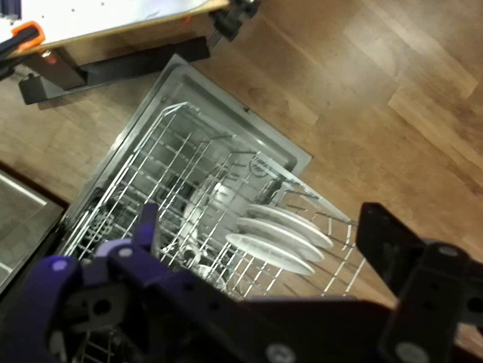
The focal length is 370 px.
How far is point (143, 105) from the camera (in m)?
1.20
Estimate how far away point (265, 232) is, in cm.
76.1
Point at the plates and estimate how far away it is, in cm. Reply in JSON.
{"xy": [269, 253], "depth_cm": 77.1}
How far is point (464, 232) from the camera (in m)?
1.68
